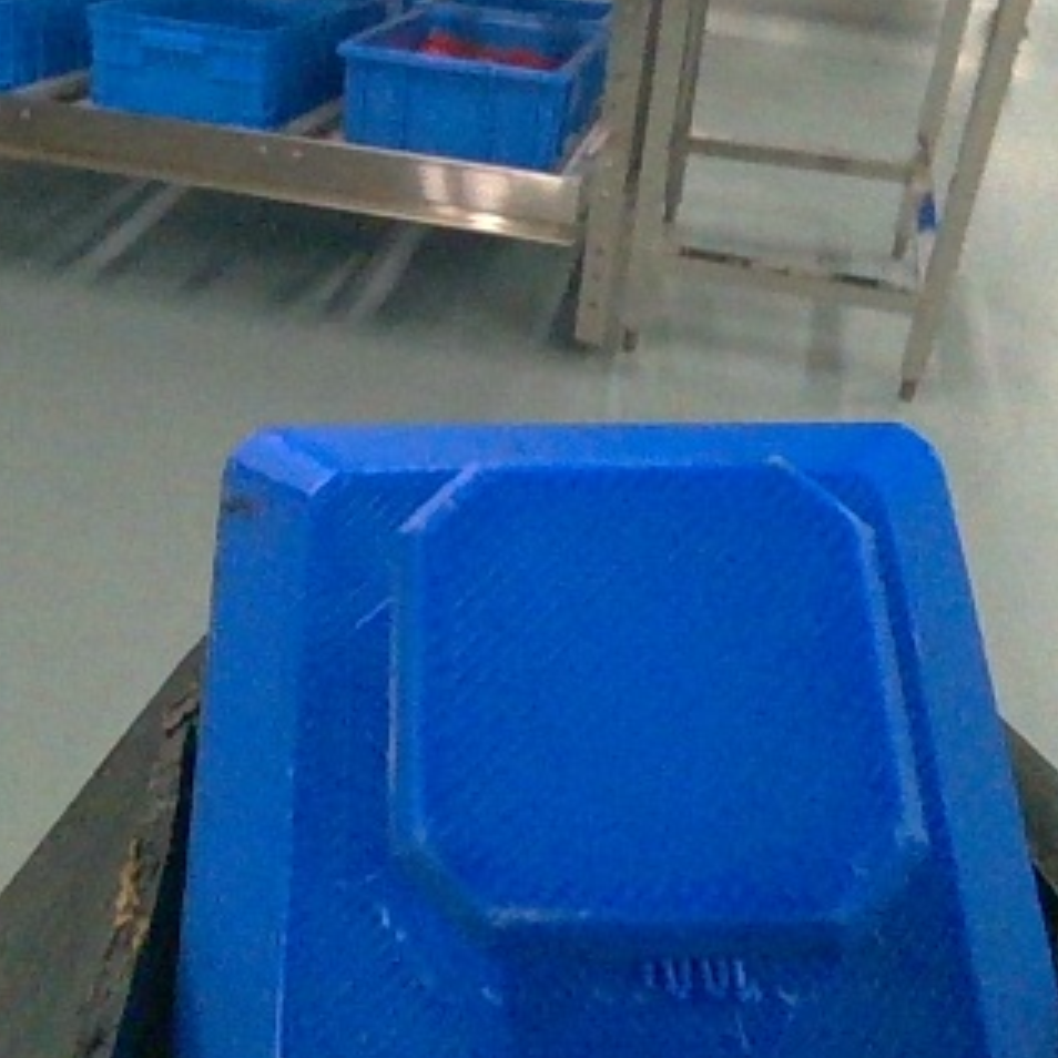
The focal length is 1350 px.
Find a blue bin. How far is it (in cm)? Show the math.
Location: (607, 830)
Endpoints: (194, 791), (1013, 791)
Size in the image = 1013 − 194 = 819 px
True size ≈ 4.3 cm
Distance = focal length × true size / size in the image = 1350 × 4.3 / 819 = 7.1 cm
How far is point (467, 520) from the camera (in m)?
0.07
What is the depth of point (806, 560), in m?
0.07
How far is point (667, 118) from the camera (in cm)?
209.9
